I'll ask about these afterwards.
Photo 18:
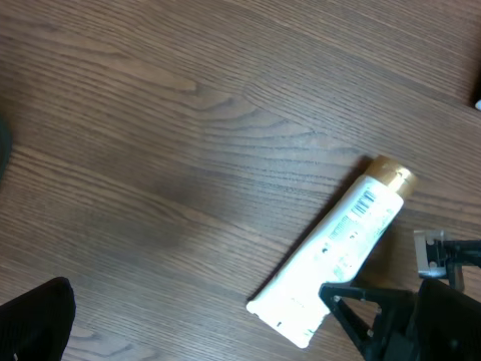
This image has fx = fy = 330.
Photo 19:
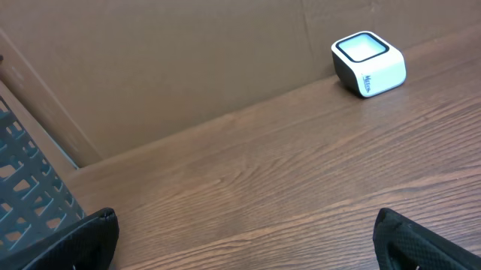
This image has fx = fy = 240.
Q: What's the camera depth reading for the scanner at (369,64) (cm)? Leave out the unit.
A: 43.3
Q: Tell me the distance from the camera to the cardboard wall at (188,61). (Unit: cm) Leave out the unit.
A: 58.3
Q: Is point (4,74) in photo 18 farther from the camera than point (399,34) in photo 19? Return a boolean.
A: False
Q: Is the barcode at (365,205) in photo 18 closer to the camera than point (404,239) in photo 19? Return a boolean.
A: False
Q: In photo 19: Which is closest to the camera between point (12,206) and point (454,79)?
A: point (12,206)
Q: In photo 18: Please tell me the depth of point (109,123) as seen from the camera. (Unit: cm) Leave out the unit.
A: 33.0
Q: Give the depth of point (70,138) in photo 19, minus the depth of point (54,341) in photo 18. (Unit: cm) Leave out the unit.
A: 60.3
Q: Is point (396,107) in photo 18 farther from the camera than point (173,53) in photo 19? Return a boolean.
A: False
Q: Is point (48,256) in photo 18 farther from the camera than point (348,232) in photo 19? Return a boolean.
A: True
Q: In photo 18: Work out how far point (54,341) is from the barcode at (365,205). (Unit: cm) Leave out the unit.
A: 29.5
